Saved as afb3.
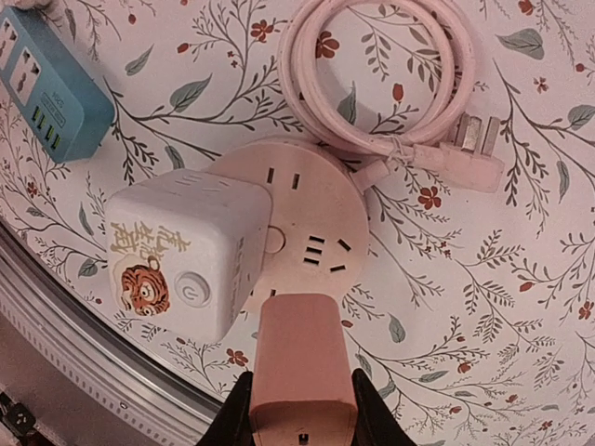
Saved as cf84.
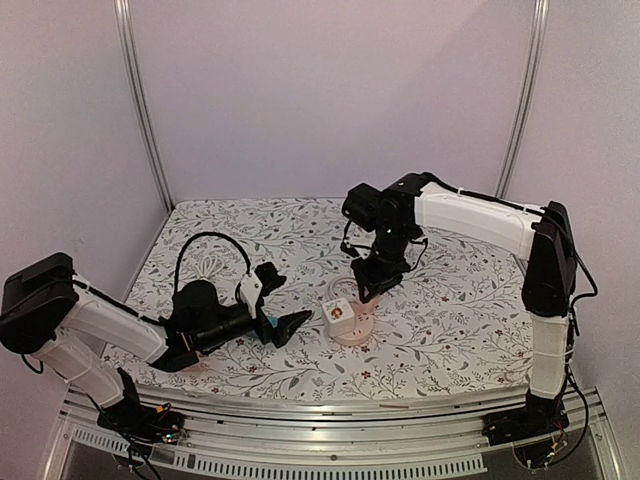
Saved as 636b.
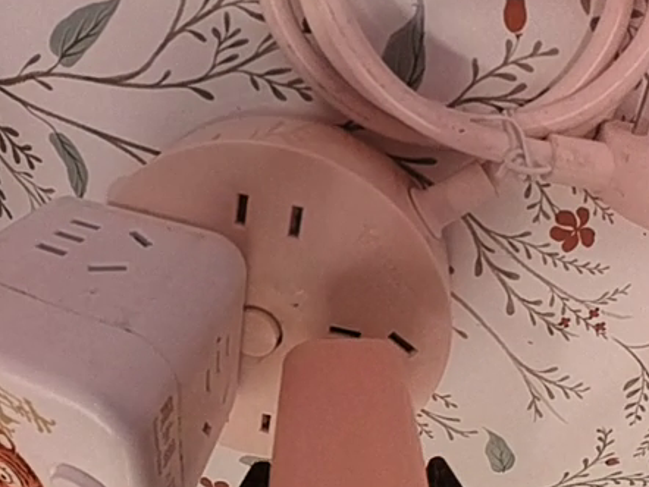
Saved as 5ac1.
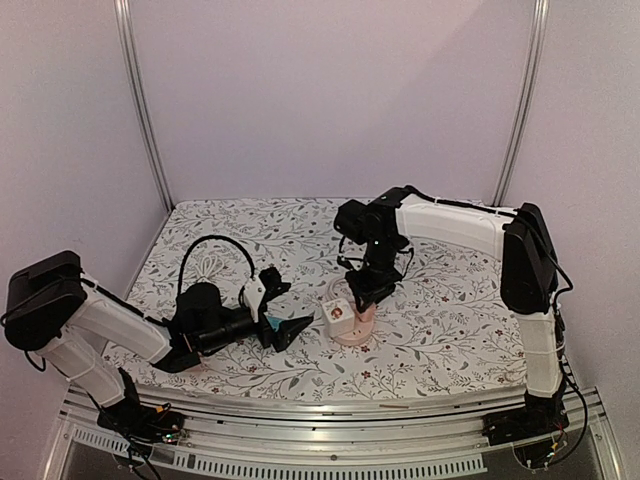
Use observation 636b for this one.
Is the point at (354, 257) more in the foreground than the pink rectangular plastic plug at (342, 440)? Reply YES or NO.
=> NO
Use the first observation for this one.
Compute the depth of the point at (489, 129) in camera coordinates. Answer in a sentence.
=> The camera is separated from the point at (489, 129) by 14.9 cm.
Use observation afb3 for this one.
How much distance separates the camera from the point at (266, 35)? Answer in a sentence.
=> The depth of the point at (266, 35) is 15.7 cm.
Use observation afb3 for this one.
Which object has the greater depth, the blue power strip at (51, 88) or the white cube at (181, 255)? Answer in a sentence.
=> From the camera's viewpoint, the farther of the blue power strip at (51, 88) and the white cube at (181, 255) is the blue power strip.
